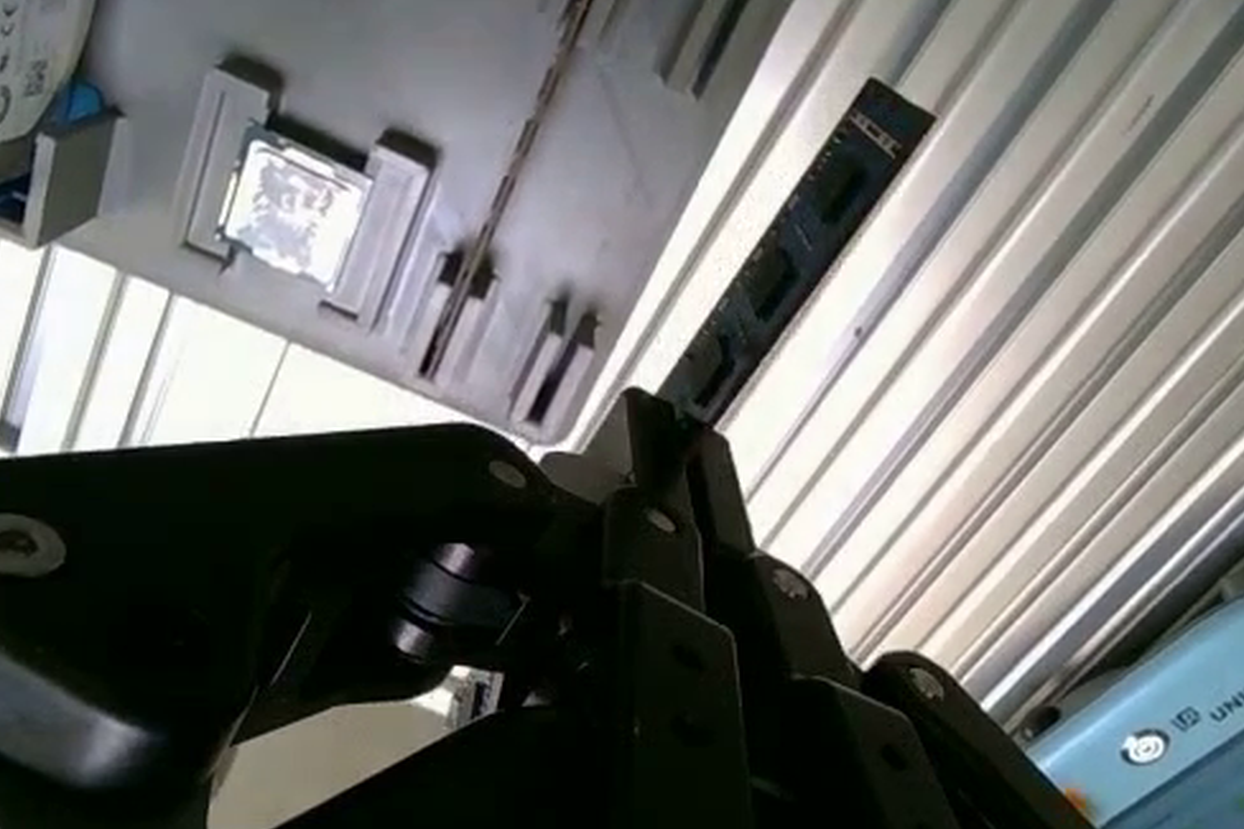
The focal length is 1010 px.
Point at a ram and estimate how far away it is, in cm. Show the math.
Position in the image: (801, 235)
Endpoints: (684, 409), (903, 98)
Apparent span = √((903 − 684)² + (409 − 98)²) = 380 px
True span ≈ 5.3 cm
Distance from the camera = focal length × true span ÷ apparent span = 1010 × 5.3 ÷ 380 = 14.1 cm
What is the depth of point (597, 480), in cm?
12.5
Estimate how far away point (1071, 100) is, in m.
0.290
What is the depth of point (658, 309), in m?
0.322
